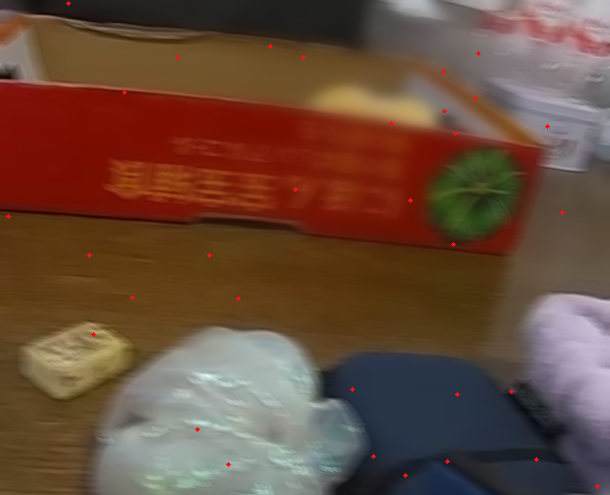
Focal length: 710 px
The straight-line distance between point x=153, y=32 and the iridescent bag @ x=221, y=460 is 0.442m.
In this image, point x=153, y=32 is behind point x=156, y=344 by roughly 0.262m.
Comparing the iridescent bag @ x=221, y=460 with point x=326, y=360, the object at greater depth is point x=326, y=360.
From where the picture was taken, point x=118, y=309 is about 0.286m away.
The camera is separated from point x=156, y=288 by 0.307m.
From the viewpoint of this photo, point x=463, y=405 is 0.216m away.
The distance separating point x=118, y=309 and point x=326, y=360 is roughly 0.088m.
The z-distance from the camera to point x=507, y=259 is 0.418m.
